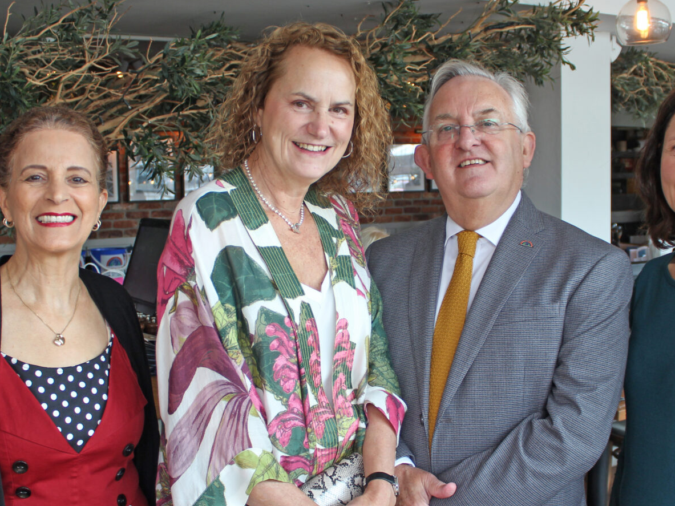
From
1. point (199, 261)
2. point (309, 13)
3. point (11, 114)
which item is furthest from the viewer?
point (309, 13)

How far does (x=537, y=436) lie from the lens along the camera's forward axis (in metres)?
1.53

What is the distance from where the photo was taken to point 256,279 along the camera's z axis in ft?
4.82

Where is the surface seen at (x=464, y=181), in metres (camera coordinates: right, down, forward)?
(0.31, -0.17, 1.73)

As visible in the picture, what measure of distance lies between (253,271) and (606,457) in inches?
98.9

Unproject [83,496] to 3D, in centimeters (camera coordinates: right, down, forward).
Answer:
(-52, 50, 150)

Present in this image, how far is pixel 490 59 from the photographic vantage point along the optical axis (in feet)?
14.5

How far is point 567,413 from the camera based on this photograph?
5.02ft

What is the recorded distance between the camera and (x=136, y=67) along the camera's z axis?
5.12 metres

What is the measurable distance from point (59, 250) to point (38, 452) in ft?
1.36

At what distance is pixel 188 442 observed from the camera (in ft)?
4.63

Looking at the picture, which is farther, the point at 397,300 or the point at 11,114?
the point at 11,114

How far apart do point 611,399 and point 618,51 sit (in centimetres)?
440

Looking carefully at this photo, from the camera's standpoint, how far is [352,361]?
158 centimetres

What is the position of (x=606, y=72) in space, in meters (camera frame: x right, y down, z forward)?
(1.94, -1.30, 5.15)

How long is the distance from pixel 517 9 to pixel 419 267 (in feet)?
10.7

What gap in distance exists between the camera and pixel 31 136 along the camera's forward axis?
158cm

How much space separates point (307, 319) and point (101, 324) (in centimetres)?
49

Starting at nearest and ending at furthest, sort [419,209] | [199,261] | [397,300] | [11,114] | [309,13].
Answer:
[199,261] → [397,300] → [11,114] → [309,13] → [419,209]

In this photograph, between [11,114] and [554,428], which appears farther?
[11,114]

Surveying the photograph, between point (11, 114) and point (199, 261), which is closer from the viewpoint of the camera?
point (199, 261)

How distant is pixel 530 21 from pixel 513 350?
3.22m

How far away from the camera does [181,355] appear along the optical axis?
4.73 ft
